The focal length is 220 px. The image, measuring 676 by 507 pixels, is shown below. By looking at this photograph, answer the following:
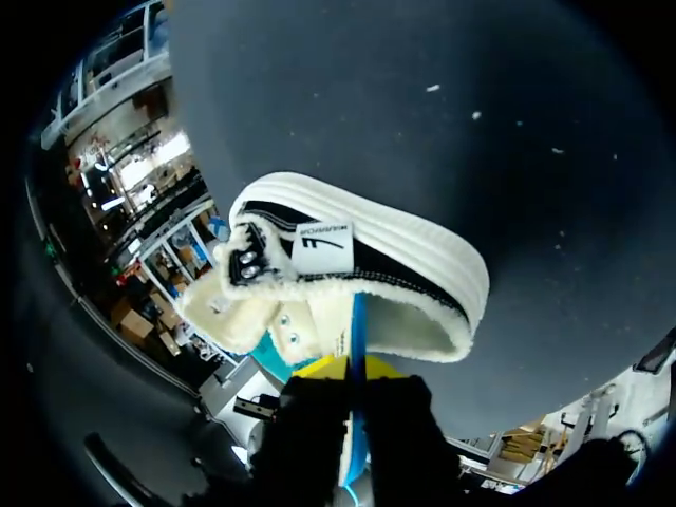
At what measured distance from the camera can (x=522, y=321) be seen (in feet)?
0.39

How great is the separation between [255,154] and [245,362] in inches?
183.00

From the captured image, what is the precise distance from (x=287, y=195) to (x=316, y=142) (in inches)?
1.83

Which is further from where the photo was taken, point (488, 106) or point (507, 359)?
point (507, 359)

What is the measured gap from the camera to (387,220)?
0.13 metres

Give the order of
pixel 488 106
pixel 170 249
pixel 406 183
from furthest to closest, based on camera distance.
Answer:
1. pixel 170 249
2. pixel 406 183
3. pixel 488 106

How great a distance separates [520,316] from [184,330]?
371.9cm

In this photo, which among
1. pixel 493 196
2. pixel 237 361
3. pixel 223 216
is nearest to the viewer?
pixel 493 196

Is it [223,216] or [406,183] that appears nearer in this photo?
[406,183]

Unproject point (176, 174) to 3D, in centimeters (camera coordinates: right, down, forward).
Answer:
(-250.5, -136.0, 220.2)

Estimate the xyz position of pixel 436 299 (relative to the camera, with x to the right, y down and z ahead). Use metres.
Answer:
(0.040, 0.014, 0.099)

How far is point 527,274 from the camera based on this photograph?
9.8 centimetres

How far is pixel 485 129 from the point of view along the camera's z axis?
2.75 inches

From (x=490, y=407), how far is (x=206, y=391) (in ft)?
16.12

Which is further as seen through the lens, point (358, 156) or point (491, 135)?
point (358, 156)

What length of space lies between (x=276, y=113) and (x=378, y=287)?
157mm

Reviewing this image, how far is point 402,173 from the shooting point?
115 mm

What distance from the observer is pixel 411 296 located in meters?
0.10

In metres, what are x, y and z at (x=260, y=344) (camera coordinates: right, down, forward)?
(-0.209, 0.170, 0.453)

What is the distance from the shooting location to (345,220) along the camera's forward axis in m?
0.13

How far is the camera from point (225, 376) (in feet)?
11.76

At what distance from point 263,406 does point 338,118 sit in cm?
23.3

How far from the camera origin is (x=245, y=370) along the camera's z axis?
3787mm
